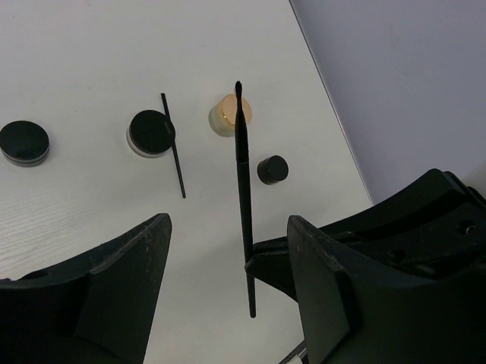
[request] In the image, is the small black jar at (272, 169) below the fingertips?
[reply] No.
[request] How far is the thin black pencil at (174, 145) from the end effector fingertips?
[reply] 12 in in a straight line.
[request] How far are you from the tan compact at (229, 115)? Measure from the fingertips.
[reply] Around 13 in to the tan compact at (229, 115).
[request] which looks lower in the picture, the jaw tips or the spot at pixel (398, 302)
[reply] The spot at pixel (398, 302) is lower in the picture.
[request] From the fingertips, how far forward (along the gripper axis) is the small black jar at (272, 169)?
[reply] Looks like 10 in.
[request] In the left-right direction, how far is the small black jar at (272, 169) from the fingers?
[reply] It comes to 2 in to the right.
